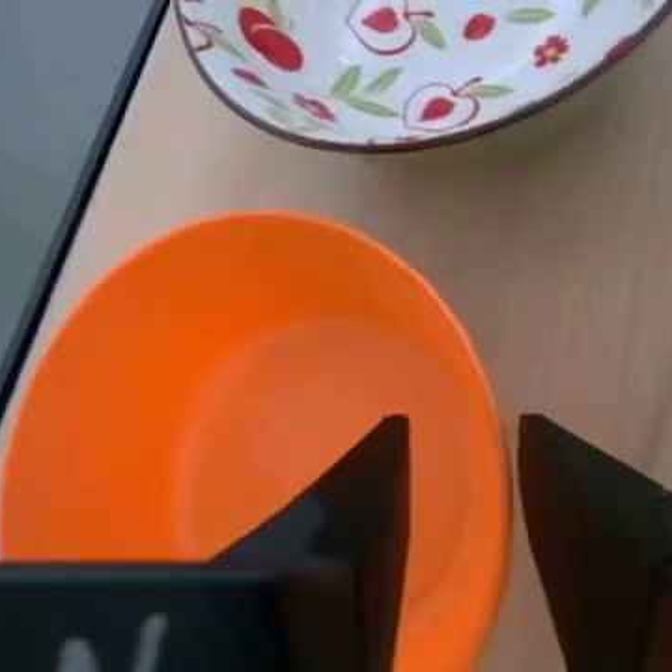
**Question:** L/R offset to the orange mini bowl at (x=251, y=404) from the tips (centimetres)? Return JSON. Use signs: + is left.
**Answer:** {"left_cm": 5.3}

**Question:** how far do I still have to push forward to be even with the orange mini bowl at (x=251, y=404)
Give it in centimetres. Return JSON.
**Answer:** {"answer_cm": 4.6}

